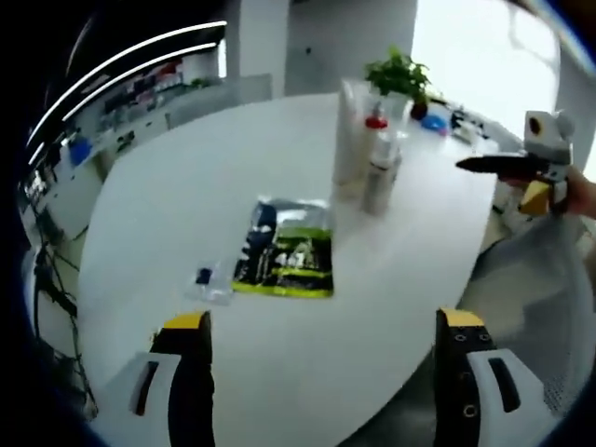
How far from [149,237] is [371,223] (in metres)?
0.360

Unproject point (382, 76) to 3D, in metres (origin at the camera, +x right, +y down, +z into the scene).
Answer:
(0.318, -0.743, 0.714)

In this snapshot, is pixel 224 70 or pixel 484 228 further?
pixel 224 70

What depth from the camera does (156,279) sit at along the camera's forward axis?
0.195m

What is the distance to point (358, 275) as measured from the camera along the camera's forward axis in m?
0.223

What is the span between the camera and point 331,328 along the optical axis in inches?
7.10

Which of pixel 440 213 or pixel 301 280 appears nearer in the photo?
pixel 301 280

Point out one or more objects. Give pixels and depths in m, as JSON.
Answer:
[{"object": "tall white tube", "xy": [348, 130], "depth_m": 0.229}, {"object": "white table", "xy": [186, 168], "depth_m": 0.388}, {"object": "small blue sachet", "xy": [205, 279], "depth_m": 0.206}, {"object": "potted plant", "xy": [399, 74], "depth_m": 0.675}, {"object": "red collar", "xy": [375, 119], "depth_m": 0.243}]

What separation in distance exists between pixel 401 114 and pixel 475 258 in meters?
0.853

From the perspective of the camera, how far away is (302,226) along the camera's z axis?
266 mm

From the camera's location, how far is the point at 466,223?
0.294 m

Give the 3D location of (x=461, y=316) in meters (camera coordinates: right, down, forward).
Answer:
(0.073, 0.044, 0.073)

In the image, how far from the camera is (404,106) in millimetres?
778

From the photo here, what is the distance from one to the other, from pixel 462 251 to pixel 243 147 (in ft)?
1.720

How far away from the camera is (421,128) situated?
2.364ft

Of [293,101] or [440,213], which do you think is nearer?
[440,213]

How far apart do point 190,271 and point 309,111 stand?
764mm

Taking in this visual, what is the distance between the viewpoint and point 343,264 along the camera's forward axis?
0.234 meters
